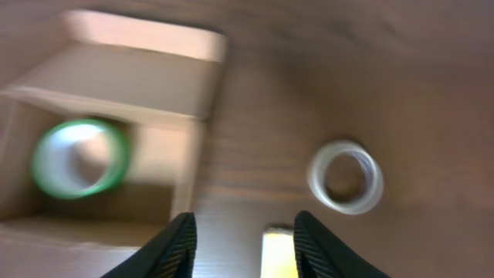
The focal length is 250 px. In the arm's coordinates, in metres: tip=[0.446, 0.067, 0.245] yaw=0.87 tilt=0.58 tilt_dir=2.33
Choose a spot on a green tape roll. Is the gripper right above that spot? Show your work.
Green tape roll: at (59, 180)
Spot straight below the gripper: (232, 190)
Gap right in the image: about -0.205 m
Gap up in the image: about 0.012 m
Image right, in the arm's axes = (cos(yaw), sin(yaw)) = (cos(0.87), sin(0.87)) = (0.645, 0.764)
Image up, in the arm's axes = (-sin(yaw), cos(yaw)) = (-0.764, 0.645)
Move = gap right * image right + gap up * image up = -0.205 * (0.645, 0.764) + 0.012 * (-0.764, 0.645) = (-0.141, -0.149) m
Goal = tip + move = (0.446, 0.067) + (-0.141, -0.149) = (0.305, -0.082) m
Distance to move = sqrt((-0.141)^2 + (-0.149)^2) = 0.205 m
Lined up (within 0.02 m)? 0.205 >= 0.02, so no
